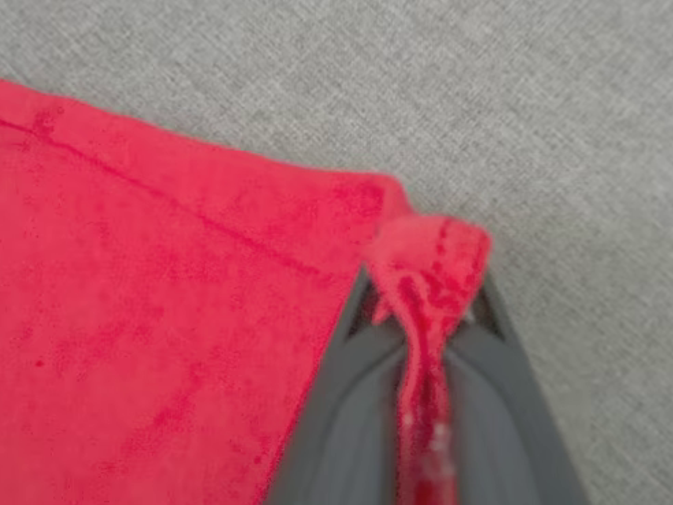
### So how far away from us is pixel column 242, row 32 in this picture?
Looks like 19.6 cm.

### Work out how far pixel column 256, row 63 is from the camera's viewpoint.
19.5 cm from the camera.

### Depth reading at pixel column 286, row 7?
Roughly 19.7 cm.

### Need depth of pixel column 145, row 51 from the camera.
Somewhere near 19.8 cm.

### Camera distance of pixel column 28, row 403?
Roughly 18.4 cm.

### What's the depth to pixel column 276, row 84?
The depth is 19.3 cm.

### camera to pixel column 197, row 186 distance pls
18.9 cm.

